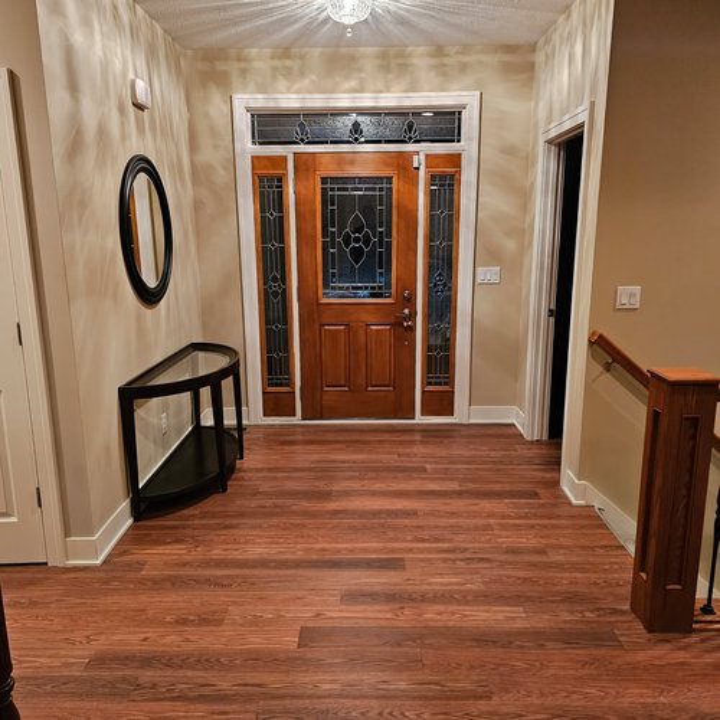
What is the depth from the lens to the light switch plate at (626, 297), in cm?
312.1
